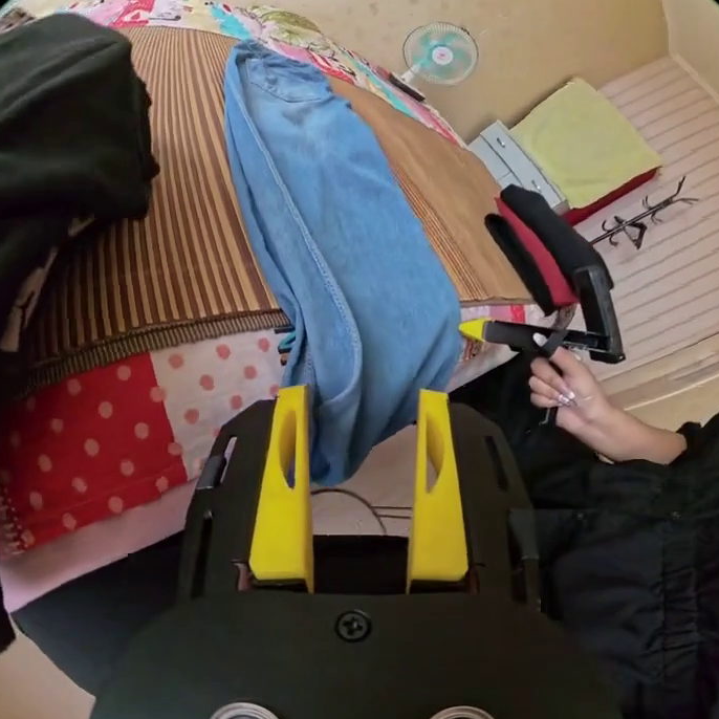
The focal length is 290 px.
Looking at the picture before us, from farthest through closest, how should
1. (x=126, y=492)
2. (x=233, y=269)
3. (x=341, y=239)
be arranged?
(x=341, y=239) → (x=233, y=269) → (x=126, y=492)

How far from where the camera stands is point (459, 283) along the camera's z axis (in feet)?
1.574

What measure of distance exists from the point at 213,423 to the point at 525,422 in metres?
0.595

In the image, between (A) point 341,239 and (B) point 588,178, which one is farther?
(B) point 588,178

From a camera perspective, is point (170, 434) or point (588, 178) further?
point (588, 178)

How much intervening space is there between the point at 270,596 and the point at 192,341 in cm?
17.9

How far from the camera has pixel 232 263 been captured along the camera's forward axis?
0.742ft

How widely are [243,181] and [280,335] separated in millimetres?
174

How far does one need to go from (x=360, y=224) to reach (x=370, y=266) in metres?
0.070

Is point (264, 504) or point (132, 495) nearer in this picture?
point (264, 504)

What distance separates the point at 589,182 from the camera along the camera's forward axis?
169.7cm

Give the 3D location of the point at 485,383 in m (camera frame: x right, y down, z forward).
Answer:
(0.301, 0.051, 0.666)

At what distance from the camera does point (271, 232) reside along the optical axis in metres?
0.246

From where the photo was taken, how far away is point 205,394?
185mm

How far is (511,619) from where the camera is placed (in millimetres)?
38

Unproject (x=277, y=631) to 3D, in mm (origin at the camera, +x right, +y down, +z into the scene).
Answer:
(-16, 49, 38)

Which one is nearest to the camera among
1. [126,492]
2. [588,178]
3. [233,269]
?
[126,492]

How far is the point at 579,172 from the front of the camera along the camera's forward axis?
1.721 m

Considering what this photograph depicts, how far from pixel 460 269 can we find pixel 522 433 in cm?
35.5

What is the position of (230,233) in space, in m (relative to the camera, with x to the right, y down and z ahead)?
(-0.113, -0.114, 0.238)

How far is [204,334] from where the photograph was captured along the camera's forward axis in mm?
191

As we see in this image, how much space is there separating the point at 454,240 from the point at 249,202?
0.417 m

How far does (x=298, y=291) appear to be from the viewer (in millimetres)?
229
